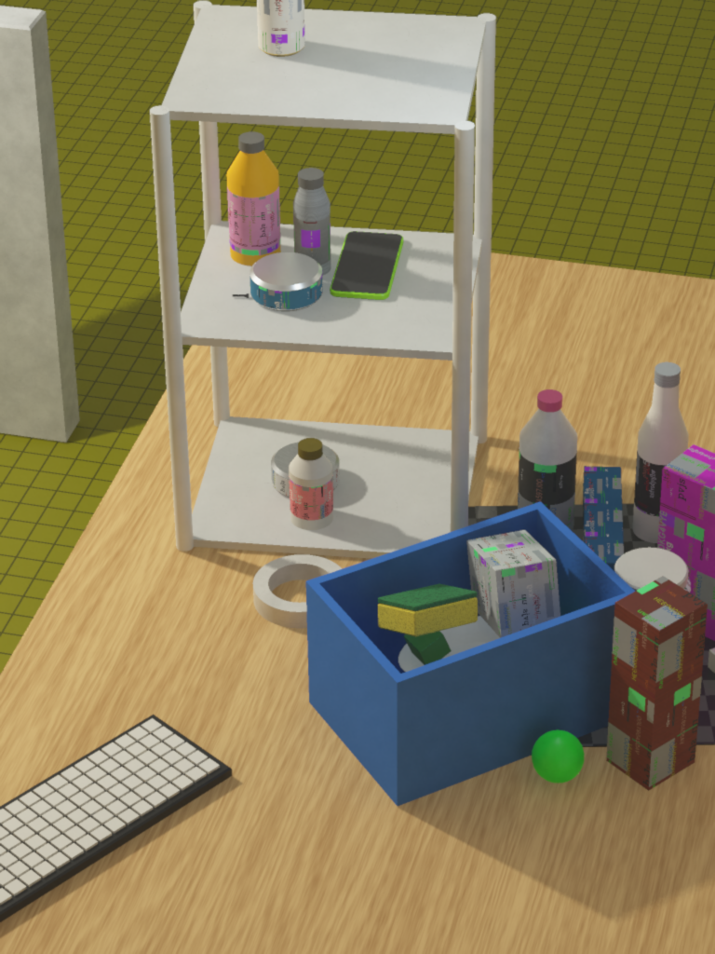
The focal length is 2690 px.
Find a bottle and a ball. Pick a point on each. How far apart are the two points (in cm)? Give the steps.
Bottle: at (253, 202), depth ≈ 317.4 cm
Ball: at (558, 756), depth ≈ 287.2 cm
Offset across the image ≈ 70.6 cm
Depth offset = 317.4 - 287.2 = 30.2 cm
Total distance = sqrt(offset across the image^2 + depth offset^2) = sqrt(70.6^2 + 30.2^2) = 76.8 cm
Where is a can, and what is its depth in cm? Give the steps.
Position in the image: (286, 281)
Edges: (250, 281), (322, 281)
Apparent size = 322 - 250 = 72 px
True size ≈ 8.3 cm
Depth = focal length * true size / apparent size = 2690 * 8.3 / 72 = 310.1 cm
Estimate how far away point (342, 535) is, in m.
3.264
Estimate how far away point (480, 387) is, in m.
3.393
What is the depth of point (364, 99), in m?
2.948
